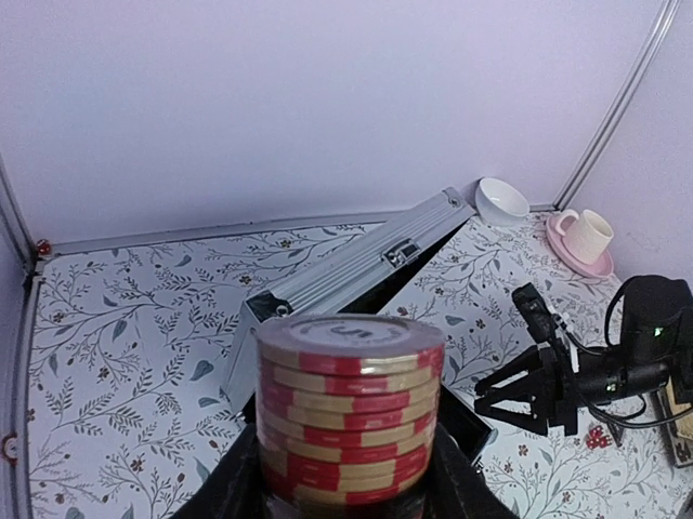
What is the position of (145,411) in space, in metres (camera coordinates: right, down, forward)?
(-0.210, 0.168, 0.331)

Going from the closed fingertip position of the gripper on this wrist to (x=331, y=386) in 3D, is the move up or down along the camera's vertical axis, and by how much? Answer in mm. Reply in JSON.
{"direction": "up", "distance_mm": 29}

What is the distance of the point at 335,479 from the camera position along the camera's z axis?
0.201 ft

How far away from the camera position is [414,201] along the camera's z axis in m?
0.691

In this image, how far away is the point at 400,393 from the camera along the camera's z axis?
0.063m

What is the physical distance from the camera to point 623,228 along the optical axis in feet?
2.438

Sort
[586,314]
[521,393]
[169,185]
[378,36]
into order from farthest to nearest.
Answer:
[586,314], [169,185], [378,36], [521,393]

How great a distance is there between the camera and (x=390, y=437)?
0.207ft

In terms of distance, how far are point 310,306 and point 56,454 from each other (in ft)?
1.122

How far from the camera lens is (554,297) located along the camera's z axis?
0.608 metres

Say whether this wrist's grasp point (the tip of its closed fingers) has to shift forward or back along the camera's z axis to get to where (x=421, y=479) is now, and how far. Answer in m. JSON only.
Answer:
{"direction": "back", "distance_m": 0.021}

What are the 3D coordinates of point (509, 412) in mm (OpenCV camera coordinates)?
(164, 156, 317)

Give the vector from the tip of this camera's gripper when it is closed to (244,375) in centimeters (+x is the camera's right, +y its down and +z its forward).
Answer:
(-6.8, 3.2, 14.5)

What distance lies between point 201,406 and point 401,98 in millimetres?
483

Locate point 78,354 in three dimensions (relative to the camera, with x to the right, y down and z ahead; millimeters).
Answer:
(-311, 117, 347)

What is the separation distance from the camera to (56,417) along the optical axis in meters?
0.289

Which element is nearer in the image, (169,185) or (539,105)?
(169,185)

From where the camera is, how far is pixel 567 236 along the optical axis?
722 millimetres

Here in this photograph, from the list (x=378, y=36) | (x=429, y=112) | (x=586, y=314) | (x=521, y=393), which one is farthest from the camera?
(x=586, y=314)

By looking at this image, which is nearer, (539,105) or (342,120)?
(342,120)

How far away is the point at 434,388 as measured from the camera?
0.071 m

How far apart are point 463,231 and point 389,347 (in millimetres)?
649

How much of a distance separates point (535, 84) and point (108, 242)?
30.10 inches

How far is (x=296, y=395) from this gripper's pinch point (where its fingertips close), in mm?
43

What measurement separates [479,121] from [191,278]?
21.00 inches

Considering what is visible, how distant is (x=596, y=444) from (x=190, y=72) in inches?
29.22

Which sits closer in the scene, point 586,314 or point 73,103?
point 73,103
